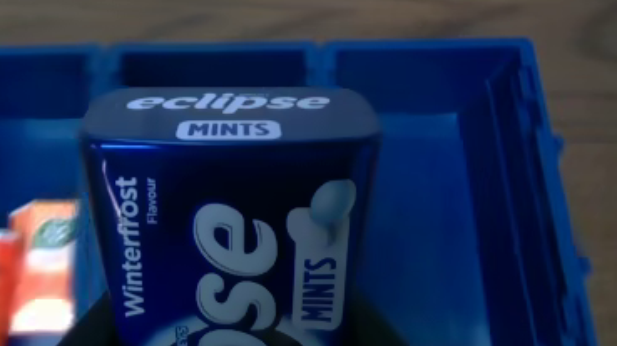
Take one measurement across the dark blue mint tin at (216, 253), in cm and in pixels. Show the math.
Actual size ~ 3.1 cm
Opposite edges: (102, 254), (354, 252)
Apparent size = sqrt((354 - 102)**2 + (254 - 252)**2) = 252 px
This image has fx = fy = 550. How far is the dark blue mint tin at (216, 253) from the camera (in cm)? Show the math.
Depth = focal length * actual size / apparent size = 550 * 3.1 / 252 = 6.8 cm
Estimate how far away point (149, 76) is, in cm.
26.7
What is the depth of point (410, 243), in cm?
29.8
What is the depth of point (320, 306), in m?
0.069
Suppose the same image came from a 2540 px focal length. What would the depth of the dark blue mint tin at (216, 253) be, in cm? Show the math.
Depth = focal length * actual size / apparent size = 2540 * 3.1 / 252 = 31.2 cm
